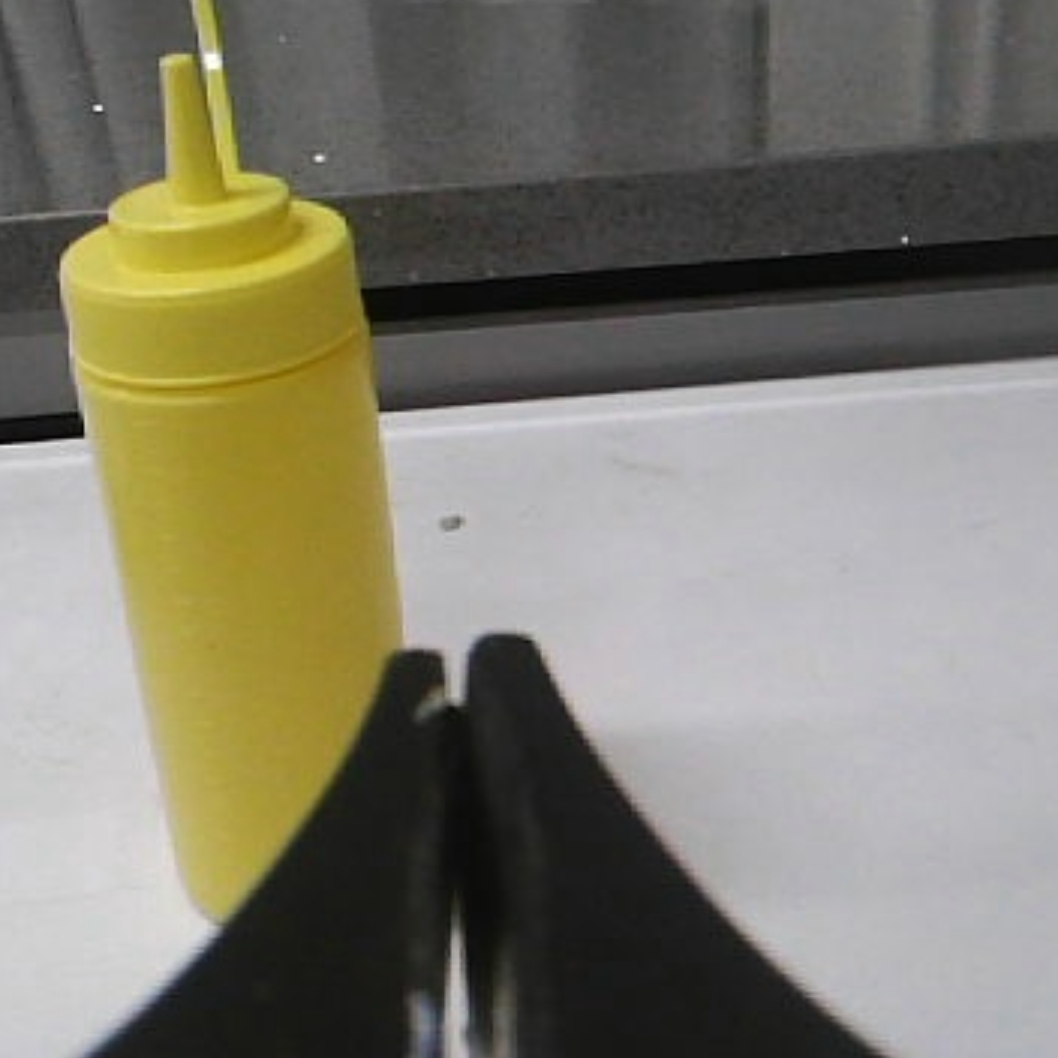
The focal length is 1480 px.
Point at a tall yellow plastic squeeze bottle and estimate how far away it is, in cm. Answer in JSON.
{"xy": [217, 332], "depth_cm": 28.8}
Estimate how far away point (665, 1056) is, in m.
0.063
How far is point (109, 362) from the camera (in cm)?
29.5
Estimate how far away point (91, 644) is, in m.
0.467
